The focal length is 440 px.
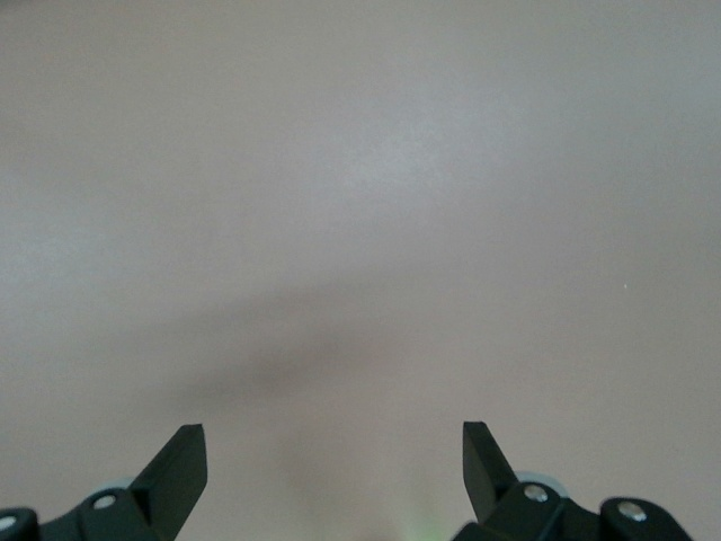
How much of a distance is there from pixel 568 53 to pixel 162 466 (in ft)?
2.279

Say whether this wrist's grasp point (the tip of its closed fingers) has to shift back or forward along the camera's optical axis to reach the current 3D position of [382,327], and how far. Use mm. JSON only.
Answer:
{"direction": "forward", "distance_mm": 487}

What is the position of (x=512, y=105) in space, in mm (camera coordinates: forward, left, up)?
(614, -211, 237)

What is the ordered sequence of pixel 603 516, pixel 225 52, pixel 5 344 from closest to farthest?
pixel 603 516 → pixel 225 52 → pixel 5 344

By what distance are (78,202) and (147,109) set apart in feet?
0.548

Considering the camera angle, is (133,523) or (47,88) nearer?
(133,523)

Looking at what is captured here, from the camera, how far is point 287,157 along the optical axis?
24.42 inches

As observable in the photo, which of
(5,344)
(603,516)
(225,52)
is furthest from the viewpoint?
(5,344)

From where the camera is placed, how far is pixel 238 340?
650 mm

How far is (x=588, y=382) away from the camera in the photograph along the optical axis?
0.663 metres

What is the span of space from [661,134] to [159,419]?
0.854 meters

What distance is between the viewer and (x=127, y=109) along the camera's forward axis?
0.609 meters

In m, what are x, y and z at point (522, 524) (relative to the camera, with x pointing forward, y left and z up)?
(0.096, -0.035, -0.056)

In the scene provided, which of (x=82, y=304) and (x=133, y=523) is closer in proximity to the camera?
(x=133, y=523)

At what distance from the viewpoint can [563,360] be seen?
659 mm

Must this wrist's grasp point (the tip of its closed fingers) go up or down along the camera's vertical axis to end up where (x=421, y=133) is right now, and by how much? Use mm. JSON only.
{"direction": "up", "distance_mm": 257}

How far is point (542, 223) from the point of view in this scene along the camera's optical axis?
63.5 centimetres

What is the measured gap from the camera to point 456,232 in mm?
635

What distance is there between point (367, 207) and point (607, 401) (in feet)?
1.555

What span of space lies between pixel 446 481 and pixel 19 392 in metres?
0.668

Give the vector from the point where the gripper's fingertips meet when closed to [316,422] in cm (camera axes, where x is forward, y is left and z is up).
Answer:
(50.2, 6.2, -16.9)

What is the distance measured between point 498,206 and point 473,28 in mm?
249

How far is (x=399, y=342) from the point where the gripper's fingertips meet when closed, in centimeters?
49.6

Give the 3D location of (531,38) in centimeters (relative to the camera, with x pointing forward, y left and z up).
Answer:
(60.3, -23.4, 32.6)

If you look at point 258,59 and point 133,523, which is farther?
point 258,59

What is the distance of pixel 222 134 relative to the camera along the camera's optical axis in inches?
24.23

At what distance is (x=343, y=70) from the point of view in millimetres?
607
